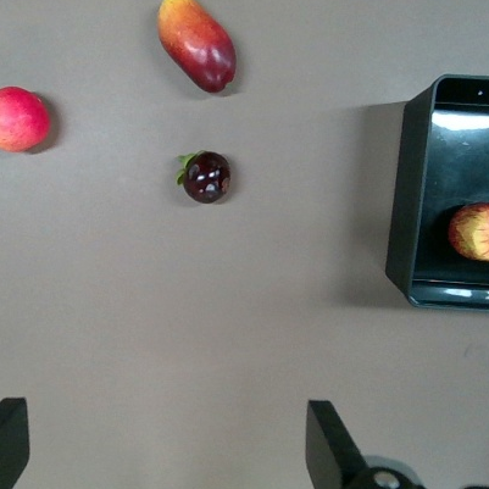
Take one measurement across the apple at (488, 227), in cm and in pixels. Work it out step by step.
Physical size ≈ 6.6 cm
Edge pixels: (488, 203), (488, 261)
Size in the image = 261 − 203 = 58 px
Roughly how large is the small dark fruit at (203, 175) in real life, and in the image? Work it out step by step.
Physical size ≈ 6.0 cm
Edge pixels: (203, 151), (203, 203)
Size in the image = 203 − 151 = 52 px
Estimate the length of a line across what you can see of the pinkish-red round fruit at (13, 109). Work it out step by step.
Physical size ≈ 7.4 cm
Edge pixels: (13, 87), (13, 151)
Size in the image = 151 − 87 = 64 px
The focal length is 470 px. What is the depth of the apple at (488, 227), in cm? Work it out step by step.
Distance = focal length × physical size ÷ size in the image = 470 × 6.6 ÷ 58 = 53.5 cm
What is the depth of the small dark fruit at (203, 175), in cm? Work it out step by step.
Distance = focal length × physical size ÷ size in the image = 470 × 6.0 ÷ 52 = 54.2 cm
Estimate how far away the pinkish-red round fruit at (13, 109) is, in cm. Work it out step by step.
Distance = focal length × physical size ÷ size in the image = 470 × 7.4 ÷ 64 = 54.3 cm
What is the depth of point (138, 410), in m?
0.655
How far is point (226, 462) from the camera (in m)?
0.660
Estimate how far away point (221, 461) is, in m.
0.660
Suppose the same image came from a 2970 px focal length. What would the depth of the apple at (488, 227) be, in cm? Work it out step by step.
Distance = focal length × physical size ÷ size in the image = 2970 × 6.6 ÷ 58 = 338.0 cm
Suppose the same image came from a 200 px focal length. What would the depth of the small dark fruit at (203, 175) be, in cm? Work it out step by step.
Distance = focal length × physical size ÷ size in the image = 200 × 6.0 ÷ 52 = 23.1 cm
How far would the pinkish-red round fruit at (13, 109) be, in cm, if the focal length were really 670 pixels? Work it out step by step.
Distance = focal length × physical size ÷ size in the image = 670 × 7.4 ÷ 64 = 77.5 cm
